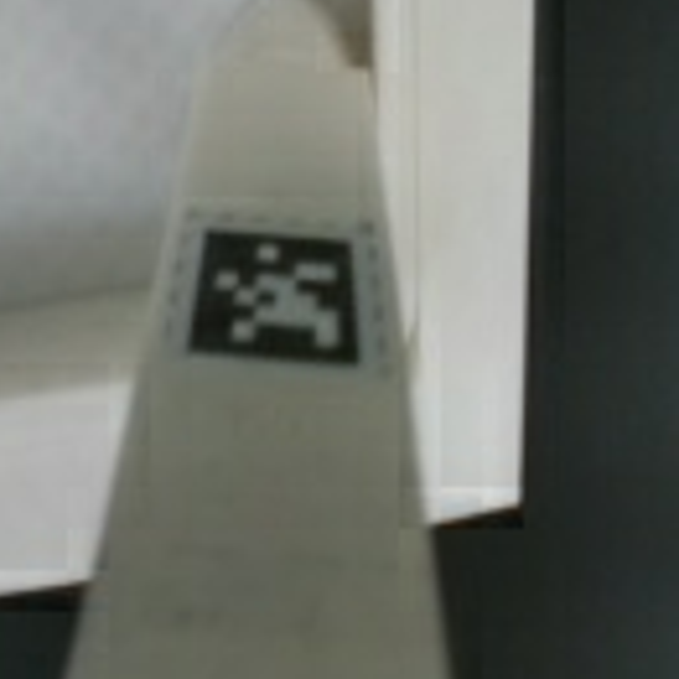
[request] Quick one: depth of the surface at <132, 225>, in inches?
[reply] approximately 7.2 in
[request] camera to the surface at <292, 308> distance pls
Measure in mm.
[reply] approximately 102 mm
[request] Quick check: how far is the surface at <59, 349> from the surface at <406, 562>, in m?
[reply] approximately 0.120 m
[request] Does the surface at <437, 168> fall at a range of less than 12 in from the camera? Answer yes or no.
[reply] yes
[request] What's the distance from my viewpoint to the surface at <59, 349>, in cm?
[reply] approximately 17.5 cm
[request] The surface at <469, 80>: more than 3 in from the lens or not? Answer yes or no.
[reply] yes
